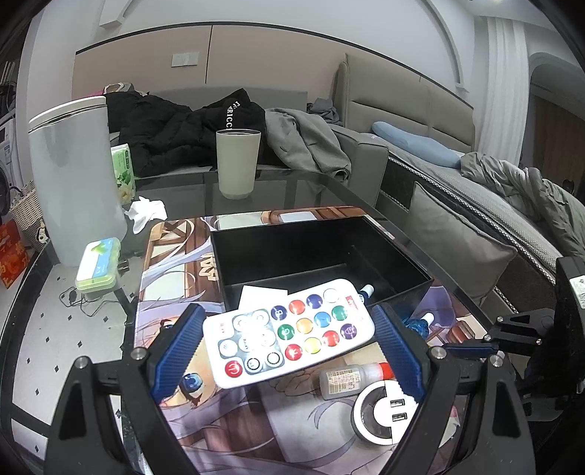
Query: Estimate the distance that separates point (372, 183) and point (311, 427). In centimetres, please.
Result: 101.9cm
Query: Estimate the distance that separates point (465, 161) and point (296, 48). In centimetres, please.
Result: 136.9cm
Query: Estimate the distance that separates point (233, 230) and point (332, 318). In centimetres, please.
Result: 13.0cm
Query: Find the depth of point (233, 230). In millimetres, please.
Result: 205mm
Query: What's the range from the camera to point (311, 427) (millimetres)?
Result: 127mm
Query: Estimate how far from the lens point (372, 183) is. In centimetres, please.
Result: 99.7cm
